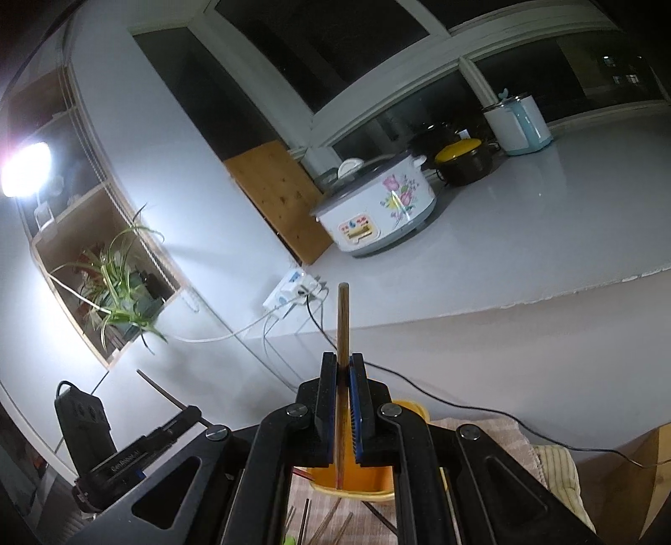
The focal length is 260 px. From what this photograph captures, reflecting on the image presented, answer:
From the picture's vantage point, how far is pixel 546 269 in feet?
0.66

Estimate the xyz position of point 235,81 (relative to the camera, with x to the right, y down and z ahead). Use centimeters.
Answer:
(-46.6, -95.6, 81.5)

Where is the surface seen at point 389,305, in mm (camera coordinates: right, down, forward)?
(70, 20, 347)

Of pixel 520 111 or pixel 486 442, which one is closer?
pixel 486 442

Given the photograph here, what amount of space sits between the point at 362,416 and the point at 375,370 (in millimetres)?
348

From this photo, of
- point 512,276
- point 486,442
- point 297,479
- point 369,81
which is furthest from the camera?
point 369,81

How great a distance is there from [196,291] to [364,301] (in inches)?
17.12

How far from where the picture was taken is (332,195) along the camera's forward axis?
1.646ft

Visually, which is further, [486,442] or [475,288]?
[475,288]

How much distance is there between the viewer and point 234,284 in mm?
656

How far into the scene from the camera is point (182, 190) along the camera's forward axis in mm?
578

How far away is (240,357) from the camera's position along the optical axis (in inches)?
25.11

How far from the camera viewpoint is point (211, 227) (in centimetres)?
63.0

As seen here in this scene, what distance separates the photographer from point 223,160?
0.71m

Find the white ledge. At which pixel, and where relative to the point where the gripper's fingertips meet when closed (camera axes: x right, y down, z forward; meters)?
[545, 235], offset (0.255, -0.104, 0.107)

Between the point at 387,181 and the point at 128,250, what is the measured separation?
23.46 inches

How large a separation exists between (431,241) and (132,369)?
69.0 centimetres

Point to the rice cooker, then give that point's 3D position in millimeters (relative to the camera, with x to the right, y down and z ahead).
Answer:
(378, 210), at (74, -149, 459)

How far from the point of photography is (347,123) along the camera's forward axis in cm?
85.0
